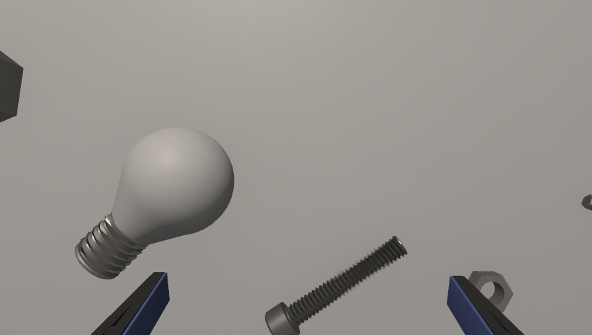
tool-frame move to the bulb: 4.2 cm left / 3.7 cm up / 1.3 cm back
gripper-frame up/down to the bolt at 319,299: 0.5 cm down
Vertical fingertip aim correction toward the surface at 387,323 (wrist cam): down
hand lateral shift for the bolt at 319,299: 0.4 cm right
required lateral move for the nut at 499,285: right
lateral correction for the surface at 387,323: right
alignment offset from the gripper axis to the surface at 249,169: 2.2 cm left / 3.5 cm up
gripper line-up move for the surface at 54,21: 9.8 cm left / 9.0 cm up
